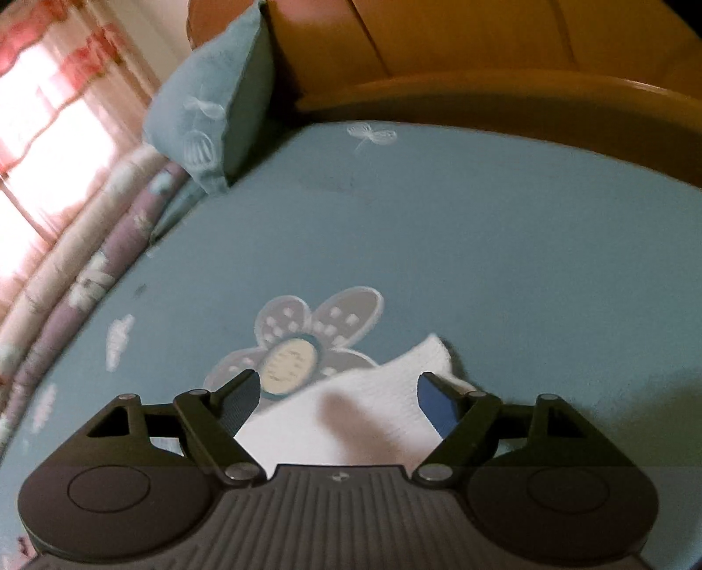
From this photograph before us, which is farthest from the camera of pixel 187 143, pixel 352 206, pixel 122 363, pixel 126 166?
pixel 126 166

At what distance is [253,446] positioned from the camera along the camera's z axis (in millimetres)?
184

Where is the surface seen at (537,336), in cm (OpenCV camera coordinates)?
(9.9, 1.8, 14.4)

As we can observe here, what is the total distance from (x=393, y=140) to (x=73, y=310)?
2.657ft

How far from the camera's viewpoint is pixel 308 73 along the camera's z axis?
1.583 feet

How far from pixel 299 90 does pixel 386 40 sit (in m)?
0.30

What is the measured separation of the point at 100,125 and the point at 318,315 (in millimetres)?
2270

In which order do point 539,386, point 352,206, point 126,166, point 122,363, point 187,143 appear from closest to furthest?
1. point 539,386
2. point 352,206
3. point 122,363
4. point 187,143
5. point 126,166

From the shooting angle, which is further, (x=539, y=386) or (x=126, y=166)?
(x=126, y=166)

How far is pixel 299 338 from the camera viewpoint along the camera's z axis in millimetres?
230

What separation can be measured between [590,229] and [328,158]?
360mm

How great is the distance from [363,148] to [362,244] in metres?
0.20

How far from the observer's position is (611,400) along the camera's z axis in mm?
104

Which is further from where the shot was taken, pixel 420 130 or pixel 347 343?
pixel 420 130

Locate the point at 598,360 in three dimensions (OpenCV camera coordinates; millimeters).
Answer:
(122, 28, 118)

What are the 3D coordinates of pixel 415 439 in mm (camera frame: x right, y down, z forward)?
(34, 65, 140)

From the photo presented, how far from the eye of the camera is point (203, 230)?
1.647ft

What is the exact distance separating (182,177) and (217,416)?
737mm

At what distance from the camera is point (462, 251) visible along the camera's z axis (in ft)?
0.67

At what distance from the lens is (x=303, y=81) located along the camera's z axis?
515 millimetres

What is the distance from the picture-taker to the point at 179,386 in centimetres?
26.5

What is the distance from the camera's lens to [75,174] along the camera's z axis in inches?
57.83

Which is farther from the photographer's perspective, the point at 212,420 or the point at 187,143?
the point at 187,143
